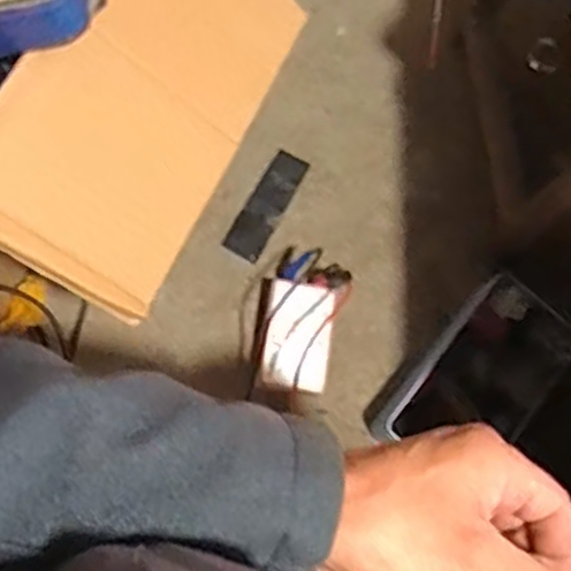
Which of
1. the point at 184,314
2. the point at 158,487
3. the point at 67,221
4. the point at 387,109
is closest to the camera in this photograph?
the point at 158,487

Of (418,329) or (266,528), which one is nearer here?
(266,528)

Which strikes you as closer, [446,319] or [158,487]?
[158,487]

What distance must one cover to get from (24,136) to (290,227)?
34.4 cm

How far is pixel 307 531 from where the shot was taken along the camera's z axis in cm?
30.4

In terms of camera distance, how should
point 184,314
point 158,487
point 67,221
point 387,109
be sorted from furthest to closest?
point 387,109 > point 184,314 > point 67,221 > point 158,487

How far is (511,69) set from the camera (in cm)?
70.7

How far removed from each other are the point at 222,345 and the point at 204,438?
1.267 feet

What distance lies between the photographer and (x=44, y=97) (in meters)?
0.420

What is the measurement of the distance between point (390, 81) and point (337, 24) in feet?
0.259

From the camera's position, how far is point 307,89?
75.7cm

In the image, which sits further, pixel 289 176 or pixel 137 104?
pixel 289 176

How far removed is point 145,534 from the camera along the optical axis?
29.2 centimetres

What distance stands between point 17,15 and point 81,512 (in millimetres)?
251

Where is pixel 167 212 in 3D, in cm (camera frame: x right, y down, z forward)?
(-7.1, -4.4, 46.4)

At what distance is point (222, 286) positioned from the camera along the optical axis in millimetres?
710

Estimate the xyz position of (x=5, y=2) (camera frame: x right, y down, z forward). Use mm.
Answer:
(-145, -147, 393)

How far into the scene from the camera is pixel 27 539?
0.294 m

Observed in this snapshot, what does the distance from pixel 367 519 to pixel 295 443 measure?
0.041 meters

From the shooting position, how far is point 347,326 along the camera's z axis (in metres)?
0.721

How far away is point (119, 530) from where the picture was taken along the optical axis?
0.960 ft

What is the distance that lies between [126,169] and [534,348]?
1.443 feet

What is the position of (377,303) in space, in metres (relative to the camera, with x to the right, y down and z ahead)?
(0.084, 0.016, 0.724)
